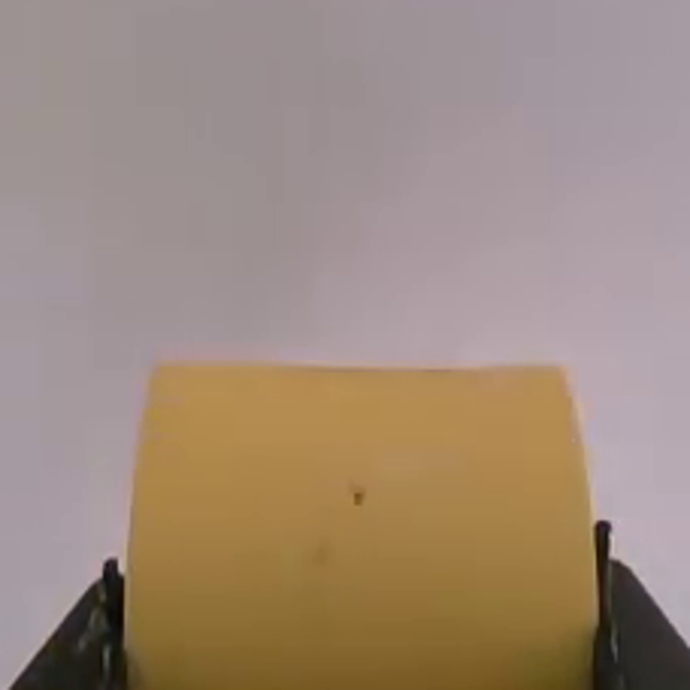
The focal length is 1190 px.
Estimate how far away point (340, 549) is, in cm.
7.9
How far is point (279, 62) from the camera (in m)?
0.214
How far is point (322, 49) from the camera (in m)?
0.214
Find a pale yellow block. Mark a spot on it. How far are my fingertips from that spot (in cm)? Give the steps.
Where the fingertips would meet: pixel (313, 643), depth ≈ 9.5 cm
Pale yellow block: pixel (358, 552), depth ≈ 7.9 cm
Ahead = object depth − fingertip depth = 7.9 − 9.5 = -1.6 cm
Right of the fingertips ≈ 0.3 cm
Down from the fingertips ≈ -1.2 cm
Distance = √(ahead² + right² + down²) = √((-1.6)² + 0.3² + (-1.2)²) = 2.0 cm
